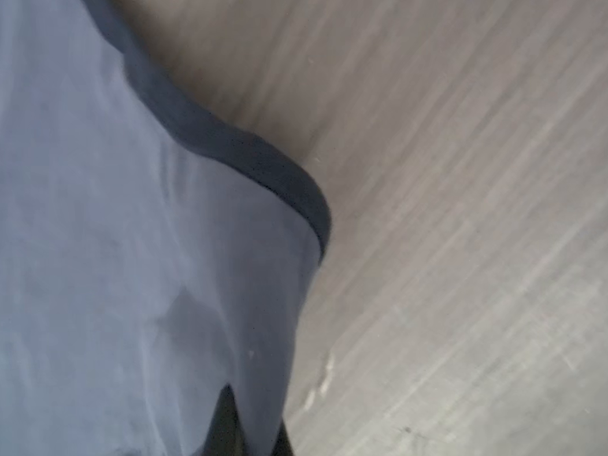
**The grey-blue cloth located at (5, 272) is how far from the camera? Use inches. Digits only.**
8.5

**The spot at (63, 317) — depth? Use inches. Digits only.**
8.0

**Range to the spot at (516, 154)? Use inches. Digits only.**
6.4

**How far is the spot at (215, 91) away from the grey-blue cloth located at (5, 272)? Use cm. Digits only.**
15.9

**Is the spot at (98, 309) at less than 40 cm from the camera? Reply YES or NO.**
YES.

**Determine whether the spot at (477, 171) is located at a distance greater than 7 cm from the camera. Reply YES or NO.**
YES.

